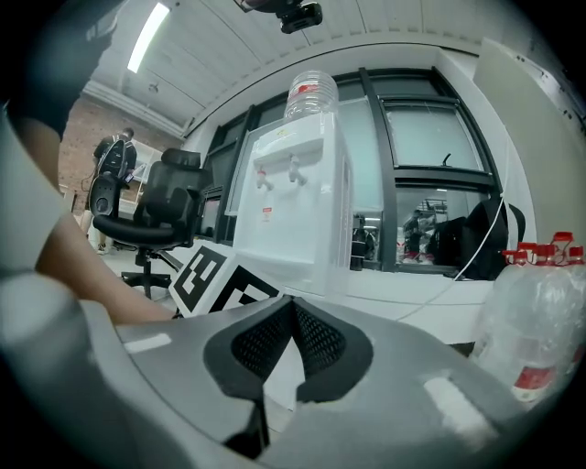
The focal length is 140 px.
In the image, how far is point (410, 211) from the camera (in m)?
0.740

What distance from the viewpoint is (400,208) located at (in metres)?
0.769

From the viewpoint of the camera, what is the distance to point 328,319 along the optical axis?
0.212 feet

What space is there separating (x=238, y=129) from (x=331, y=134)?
8.071 feet

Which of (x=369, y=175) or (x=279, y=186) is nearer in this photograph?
(x=279, y=186)

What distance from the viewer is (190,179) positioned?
0.939 m

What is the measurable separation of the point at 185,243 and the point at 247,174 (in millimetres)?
634

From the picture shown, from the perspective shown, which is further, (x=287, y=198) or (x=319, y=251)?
(x=287, y=198)

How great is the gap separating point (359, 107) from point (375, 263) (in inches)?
55.37

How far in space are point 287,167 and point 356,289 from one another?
0.599 metres

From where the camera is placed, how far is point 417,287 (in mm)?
485

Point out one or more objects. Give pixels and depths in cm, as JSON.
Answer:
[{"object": "dispenser", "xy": [294, 212], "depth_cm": 34.0}]

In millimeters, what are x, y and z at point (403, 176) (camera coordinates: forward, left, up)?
(736, -726, 357)

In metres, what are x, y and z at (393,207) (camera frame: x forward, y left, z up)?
(0.750, -0.626, 0.144)

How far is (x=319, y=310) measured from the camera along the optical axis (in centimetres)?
7.5

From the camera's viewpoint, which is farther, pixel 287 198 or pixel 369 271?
pixel 369 271

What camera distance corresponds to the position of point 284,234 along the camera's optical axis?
34.4 centimetres

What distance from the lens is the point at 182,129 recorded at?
2035mm
